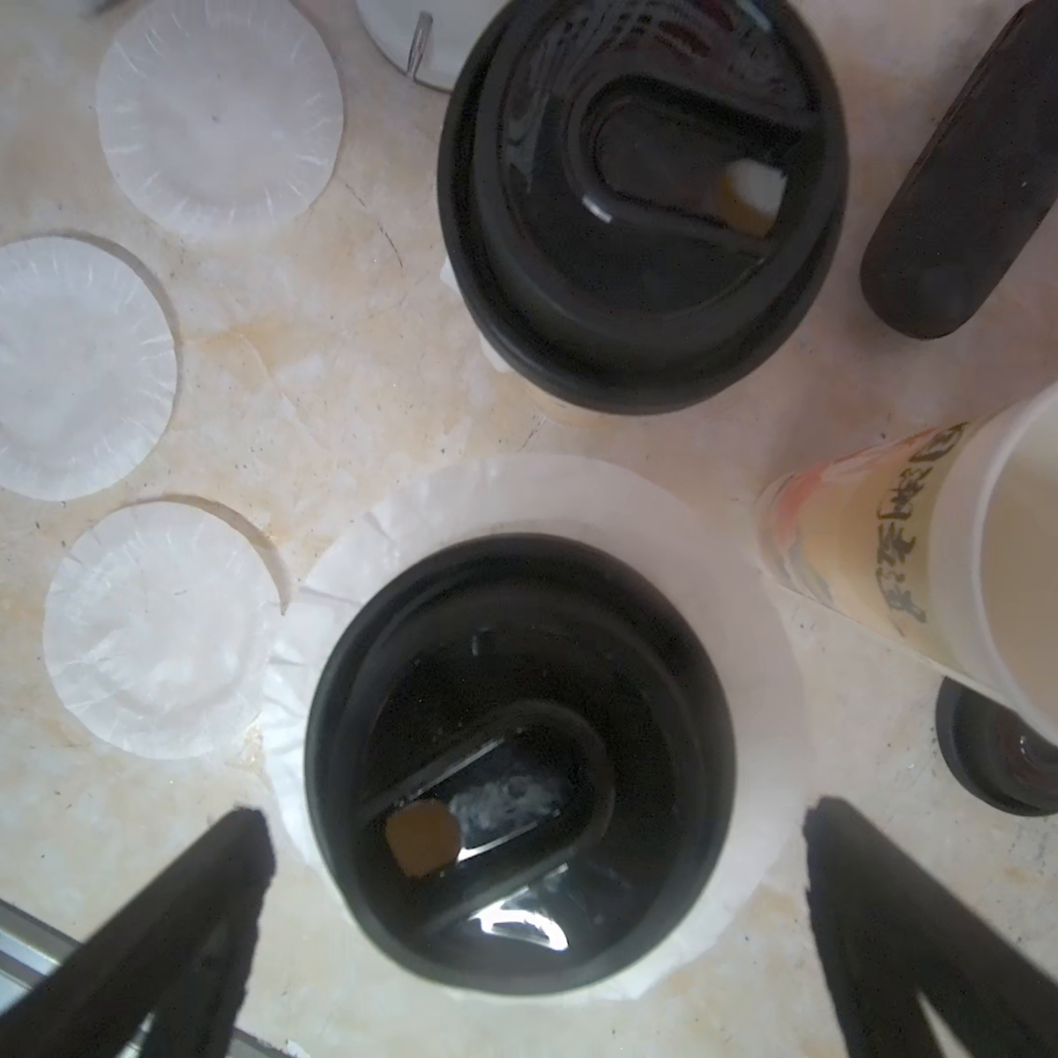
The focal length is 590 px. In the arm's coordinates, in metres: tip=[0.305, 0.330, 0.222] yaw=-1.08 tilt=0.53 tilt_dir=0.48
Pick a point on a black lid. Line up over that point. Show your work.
Black lid: at (521, 755)
Where the gripper would land: (533, 804)
Offset right in the image ≈ -0.003 m
Offset up in the image ≈ 0.009 m
Image right, in the arm's axes = (cos(yaw), sin(yaw)) = (cos(-1.08), sin(-1.08)) = (0.471, -0.882)
Image up, in the arm's axes = (-sin(yaw), cos(yaw)) = (0.882, 0.471)
Move = offset right · image right + offset up · image up = -0.003 · (0.471, -0.882) + 0.009 · (0.882, 0.471) = (0.007, 0.007) m
Goal = tip + move = (0.305, 0.330) + (0.007, 0.007) = (0.312, 0.337) m
Length of the move = √(0.007² + 0.007²) = 0.010 m
Lined up before moving (within 0.02 m)? 0.010 < 0.02, so yes
